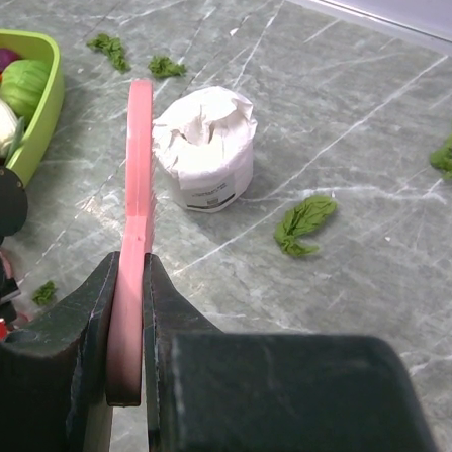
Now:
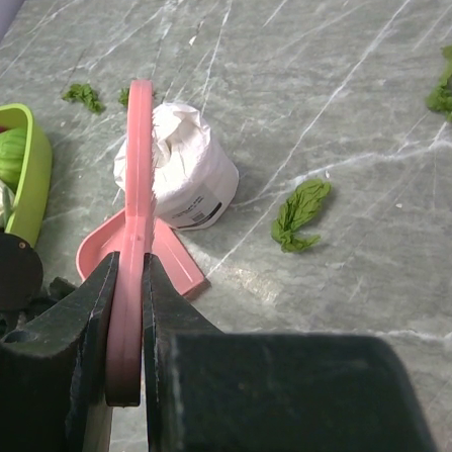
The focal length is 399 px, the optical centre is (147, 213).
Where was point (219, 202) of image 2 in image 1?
[234, 193]
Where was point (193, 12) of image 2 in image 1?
[240, 5]
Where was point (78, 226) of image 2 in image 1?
[78, 177]
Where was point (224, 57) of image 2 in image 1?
[262, 58]
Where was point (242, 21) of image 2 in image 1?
[285, 30]
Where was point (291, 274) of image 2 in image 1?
[282, 274]
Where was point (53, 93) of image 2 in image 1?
[75, 35]
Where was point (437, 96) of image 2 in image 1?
[443, 155]
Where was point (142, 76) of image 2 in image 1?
[175, 49]
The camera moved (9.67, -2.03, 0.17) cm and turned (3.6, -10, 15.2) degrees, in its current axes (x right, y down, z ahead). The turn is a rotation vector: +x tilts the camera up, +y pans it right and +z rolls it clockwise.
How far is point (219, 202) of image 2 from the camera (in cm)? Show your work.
Match in image 1: (234, 193)
Lens distortion: small
With the camera's turn undone = (234, 193) rotated by (-3.6, 10, -15.2) degrees = (304, 185)
Parallax in x = 304 − 219 = 85 px
Pixels from centre = 304 − 147 = 157 px
Depth = (focal length × move right − pixels from centre × move ahead) / parallax = (399 × 9.67 − 157 × 0.17) / 85 = (3858.33 − 26.69) / 85 = 3831.64 / 85 = 45.1 cm
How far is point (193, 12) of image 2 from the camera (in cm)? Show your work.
Match in image 1: (240, 5)
Lens distortion: small
With the camera's turn undone = (240, 5) rotated by (-3.6, 10, -15.2) degrees = (255, 1)
Parallax in x = 255 − 193 = 62 px
Pixels from centre = 255 − 147 = 108 px
Depth = (focal length × move right − pixels from centre × move ahead) / parallax = (399 × 9.67 − 108 × 0.17) / 62 = (3858.33 − 18.36) / 62 = 3839.97 / 62 = 61.9 cm
